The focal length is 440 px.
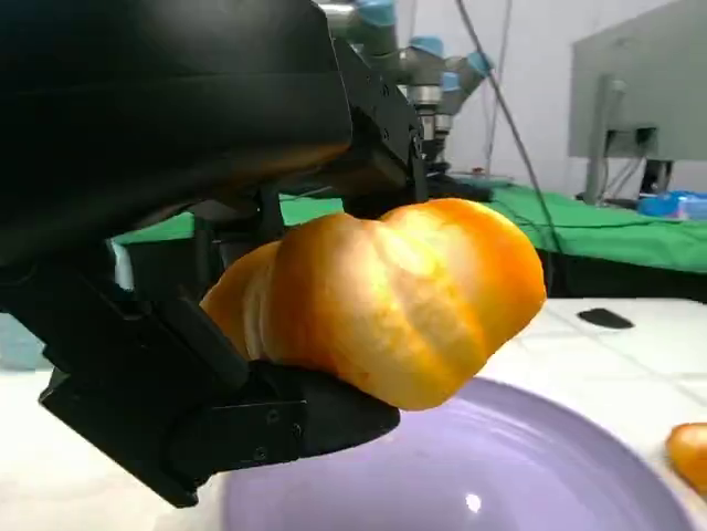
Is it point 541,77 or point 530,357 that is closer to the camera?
point 530,357

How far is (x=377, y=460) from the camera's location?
236 mm

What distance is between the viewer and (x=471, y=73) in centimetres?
103.8

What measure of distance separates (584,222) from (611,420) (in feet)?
1.335

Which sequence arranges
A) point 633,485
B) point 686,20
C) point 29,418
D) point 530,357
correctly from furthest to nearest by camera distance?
1. point 686,20
2. point 530,357
3. point 29,418
4. point 633,485

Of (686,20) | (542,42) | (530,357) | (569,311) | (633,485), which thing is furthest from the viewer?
(542,42)

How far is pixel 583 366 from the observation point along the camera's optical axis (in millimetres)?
369

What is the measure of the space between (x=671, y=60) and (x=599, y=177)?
279 mm

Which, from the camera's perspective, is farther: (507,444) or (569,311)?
(569,311)

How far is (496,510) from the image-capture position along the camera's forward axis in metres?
0.205

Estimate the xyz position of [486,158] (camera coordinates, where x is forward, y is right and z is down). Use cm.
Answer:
(167.3, 49.0, -41.9)

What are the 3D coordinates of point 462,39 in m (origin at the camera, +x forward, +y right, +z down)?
(1.580, 0.377, -0.836)

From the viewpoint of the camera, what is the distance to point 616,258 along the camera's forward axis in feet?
1.812

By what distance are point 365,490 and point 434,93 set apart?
2.757 feet

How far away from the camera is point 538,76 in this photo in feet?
5.274

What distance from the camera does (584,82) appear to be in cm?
118.8

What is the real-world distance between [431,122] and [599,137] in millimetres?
462

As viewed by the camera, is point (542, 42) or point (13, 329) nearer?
point (13, 329)

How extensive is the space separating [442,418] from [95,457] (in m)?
0.198

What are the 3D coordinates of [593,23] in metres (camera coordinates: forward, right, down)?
(1.568, 0.855, -0.891)

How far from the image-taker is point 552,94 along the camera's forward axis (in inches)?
63.60

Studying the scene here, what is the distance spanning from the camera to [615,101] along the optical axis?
40.98 inches

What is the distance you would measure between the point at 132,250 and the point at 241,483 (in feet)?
1.199
